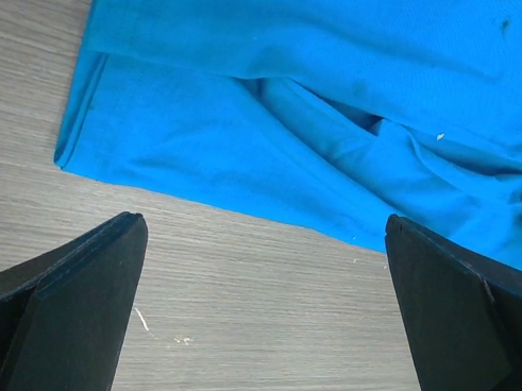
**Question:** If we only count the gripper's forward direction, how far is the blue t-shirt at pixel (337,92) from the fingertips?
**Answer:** 0.12 meters

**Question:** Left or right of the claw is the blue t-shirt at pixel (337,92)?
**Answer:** right

